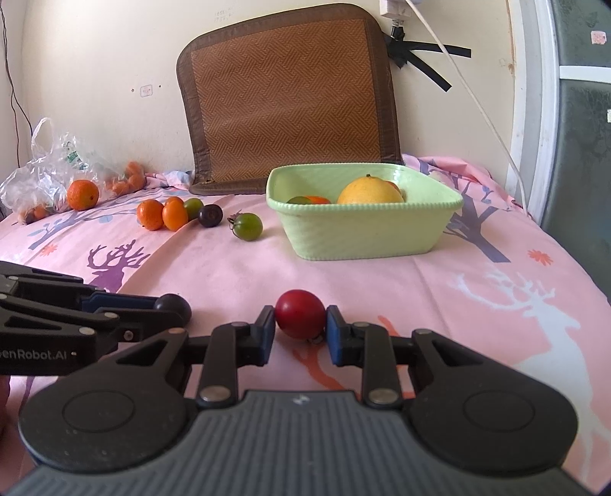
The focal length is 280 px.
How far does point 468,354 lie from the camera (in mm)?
69

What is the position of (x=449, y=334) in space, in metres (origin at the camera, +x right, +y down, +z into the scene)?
(0.095, 0.057, 0.155)

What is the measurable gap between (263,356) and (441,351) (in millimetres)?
63

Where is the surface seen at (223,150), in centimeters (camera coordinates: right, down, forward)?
(-14.4, -18.3, 52.3)

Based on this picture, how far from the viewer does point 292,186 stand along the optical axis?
35.0cm

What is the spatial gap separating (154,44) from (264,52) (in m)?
0.260

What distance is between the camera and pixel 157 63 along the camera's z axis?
0.458m

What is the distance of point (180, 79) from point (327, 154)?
0.333 meters

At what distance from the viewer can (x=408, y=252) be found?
0.788 feet

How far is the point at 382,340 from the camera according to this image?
0.283 ft

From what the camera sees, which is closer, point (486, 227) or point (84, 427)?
point (84, 427)

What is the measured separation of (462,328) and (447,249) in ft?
0.357

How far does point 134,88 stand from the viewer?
48.7 centimetres

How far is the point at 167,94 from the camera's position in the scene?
19.34 inches

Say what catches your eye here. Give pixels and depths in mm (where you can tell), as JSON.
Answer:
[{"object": "plastic bag", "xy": [49, 168]}, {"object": "brown woven mat", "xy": [291, 95], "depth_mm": 454}, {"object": "green basket", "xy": [362, 233], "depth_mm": 221}, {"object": "red tomato", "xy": [299, 314], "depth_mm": 138}, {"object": "dark plum", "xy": [210, 215], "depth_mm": 313}, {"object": "green tomato", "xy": [248, 225], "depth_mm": 274}]

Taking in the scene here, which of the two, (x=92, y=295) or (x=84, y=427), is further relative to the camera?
(x=92, y=295)

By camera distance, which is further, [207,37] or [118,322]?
[207,37]

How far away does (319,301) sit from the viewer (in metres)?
0.144
